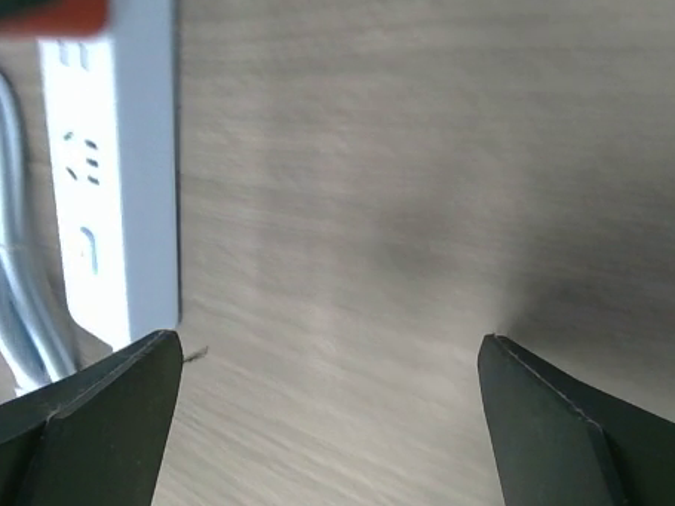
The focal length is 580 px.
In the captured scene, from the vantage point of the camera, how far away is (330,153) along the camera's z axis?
175mm

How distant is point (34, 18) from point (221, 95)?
0.06 metres

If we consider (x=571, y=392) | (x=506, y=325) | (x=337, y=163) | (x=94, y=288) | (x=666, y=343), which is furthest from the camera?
(x=94, y=288)

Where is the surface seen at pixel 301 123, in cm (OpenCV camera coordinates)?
(-1.1, -3.9, 17.9)

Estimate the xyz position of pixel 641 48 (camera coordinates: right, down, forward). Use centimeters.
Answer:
(6.2, -4.2, 12.0)

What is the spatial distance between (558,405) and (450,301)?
2.65 inches

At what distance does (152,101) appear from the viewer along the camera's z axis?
0.665 feet

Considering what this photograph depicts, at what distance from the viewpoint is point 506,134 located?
0.14 metres

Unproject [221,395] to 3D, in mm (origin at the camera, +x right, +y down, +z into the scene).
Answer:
(-48, 59, 239)

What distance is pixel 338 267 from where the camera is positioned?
0.18 m

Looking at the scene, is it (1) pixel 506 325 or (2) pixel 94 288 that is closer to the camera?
(1) pixel 506 325

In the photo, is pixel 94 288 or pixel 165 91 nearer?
pixel 165 91

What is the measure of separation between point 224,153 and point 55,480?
0.14 metres

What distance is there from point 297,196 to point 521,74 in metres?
0.08

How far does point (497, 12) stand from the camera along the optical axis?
136 mm

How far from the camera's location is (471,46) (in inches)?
5.58

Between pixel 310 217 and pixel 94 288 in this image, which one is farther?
pixel 94 288

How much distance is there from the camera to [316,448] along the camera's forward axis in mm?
210

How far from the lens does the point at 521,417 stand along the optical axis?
11.4 centimetres

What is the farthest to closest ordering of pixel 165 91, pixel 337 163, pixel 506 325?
pixel 165 91 > pixel 337 163 > pixel 506 325

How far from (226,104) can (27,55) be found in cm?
13.6

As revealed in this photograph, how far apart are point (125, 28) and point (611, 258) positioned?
0.16 metres

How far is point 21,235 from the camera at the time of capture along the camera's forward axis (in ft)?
0.99
